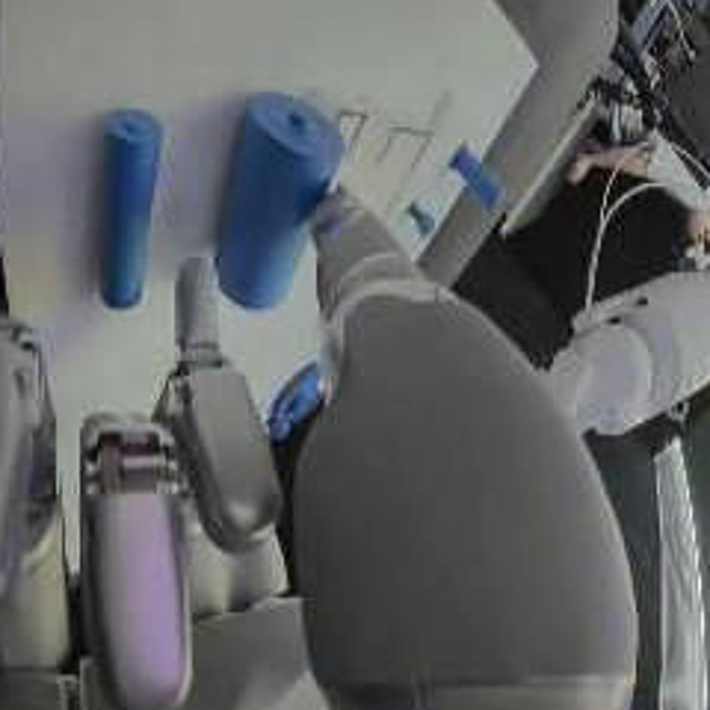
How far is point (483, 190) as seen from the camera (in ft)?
0.89

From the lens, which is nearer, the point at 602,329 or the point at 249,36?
the point at 249,36

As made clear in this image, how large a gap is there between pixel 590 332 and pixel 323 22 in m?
0.39

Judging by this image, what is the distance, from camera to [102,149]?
87 millimetres

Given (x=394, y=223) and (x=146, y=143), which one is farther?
(x=394, y=223)

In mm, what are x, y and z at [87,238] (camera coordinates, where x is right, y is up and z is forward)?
(-79, 29, 100)

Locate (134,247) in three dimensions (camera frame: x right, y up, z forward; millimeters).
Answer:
(-61, 25, 100)

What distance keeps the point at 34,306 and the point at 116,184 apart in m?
0.05

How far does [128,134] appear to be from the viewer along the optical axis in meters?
0.08

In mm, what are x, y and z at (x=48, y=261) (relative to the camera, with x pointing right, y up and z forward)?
(-88, 23, 92)

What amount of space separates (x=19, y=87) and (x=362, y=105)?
0.14 m

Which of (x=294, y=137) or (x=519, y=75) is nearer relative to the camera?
(x=294, y=137)

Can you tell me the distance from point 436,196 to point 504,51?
0.366 feet

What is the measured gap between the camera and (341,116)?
14.1 cm

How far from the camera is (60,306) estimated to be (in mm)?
105

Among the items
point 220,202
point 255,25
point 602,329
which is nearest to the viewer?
point 255,25

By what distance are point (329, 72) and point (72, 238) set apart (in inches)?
4.11

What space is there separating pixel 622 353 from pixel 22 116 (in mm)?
460

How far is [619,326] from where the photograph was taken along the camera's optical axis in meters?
0.38

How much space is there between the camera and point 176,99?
3.82 inches

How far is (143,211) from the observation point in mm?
94

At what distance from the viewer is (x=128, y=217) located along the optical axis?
92 millimetres

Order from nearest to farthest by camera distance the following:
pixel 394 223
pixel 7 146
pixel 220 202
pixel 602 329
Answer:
pixel 7 146 → pixel 220 202 → pixel 394 223 → pixel 602 329
